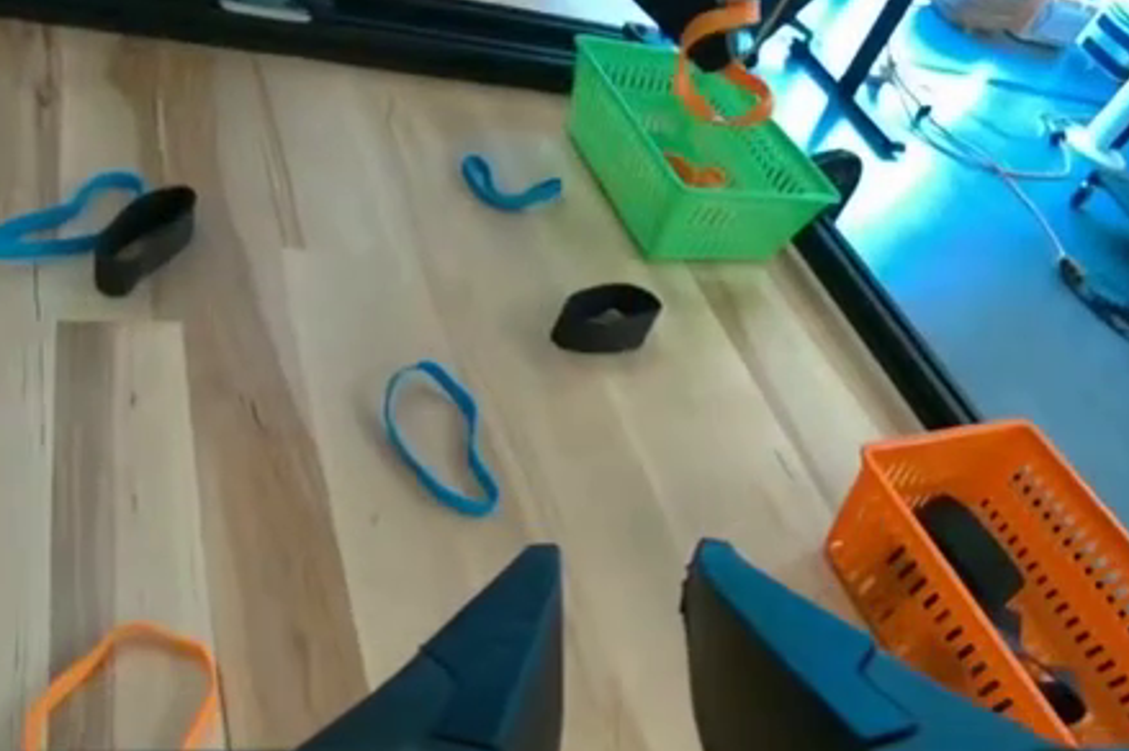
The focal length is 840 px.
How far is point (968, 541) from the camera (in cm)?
36.1
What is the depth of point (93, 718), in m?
0.232
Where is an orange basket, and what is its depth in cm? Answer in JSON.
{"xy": [1114, 631], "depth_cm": 34.8}
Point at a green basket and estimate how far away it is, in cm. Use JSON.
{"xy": [690, 225], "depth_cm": 44.6}
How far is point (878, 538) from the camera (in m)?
0.329
